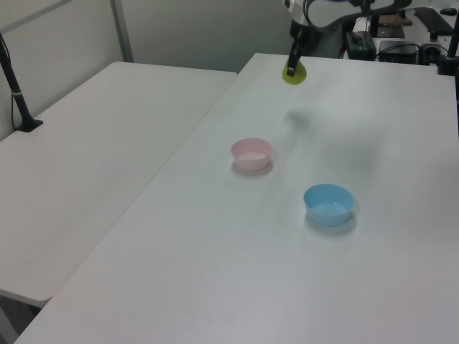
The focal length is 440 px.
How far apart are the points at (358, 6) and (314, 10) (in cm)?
10.8
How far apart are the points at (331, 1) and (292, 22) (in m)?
0.222
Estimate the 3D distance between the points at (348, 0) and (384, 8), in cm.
8.4
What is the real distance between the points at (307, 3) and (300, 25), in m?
0.155
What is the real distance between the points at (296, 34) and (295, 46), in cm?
3.9
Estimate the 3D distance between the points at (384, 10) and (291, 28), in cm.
32.3
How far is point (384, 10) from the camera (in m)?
0.990
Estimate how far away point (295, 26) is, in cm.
123.9
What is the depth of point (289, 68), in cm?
133.7
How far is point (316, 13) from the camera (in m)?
1.064
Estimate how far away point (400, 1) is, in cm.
96.2
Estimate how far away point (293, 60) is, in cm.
128.5
